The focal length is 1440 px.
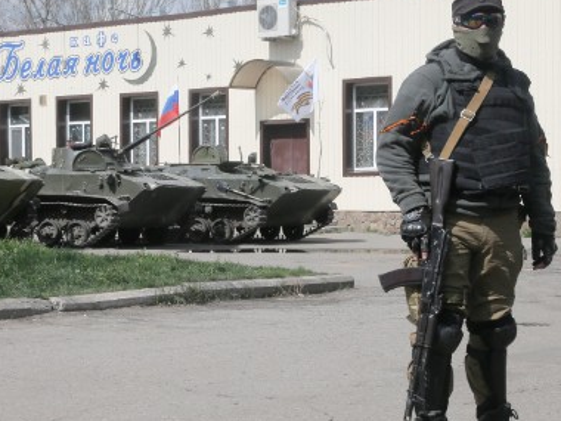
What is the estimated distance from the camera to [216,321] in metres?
11.9

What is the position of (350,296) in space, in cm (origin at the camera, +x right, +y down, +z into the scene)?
(71, 87, 1460)

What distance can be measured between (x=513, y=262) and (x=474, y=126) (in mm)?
617

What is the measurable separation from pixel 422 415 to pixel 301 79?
87.7 ft

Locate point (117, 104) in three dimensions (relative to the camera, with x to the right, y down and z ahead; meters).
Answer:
(-4.13, -2.69, 36.36)

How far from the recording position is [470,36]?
6.17 m

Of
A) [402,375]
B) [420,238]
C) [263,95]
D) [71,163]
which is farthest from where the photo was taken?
[263,95]

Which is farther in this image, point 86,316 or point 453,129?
point 86,316

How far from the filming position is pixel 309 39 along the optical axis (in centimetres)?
3329

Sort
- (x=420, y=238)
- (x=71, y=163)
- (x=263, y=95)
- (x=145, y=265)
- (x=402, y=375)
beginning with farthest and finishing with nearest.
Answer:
(x=263, y=95)
(x=71, y=163)
(x=145, y=265)
(x=402, y=375)
(x=420, y=238)

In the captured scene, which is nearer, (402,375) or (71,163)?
(402,375)

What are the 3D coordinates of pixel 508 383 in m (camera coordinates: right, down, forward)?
(1.36, 1.03, 8.57)

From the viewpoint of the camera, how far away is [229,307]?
42.9ft

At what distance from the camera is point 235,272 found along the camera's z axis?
15.1 m

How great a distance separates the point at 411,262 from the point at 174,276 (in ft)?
26.7

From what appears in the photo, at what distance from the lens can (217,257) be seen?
2030cm

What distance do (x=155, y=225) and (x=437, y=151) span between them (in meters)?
18.1

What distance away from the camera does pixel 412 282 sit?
6079 millimetres

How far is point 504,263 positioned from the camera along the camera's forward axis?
6.19 m

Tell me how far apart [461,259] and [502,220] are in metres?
0.28

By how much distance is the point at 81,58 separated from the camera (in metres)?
37.0

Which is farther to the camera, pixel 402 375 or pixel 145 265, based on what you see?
pixel 145 265

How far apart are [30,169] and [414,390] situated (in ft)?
66.8
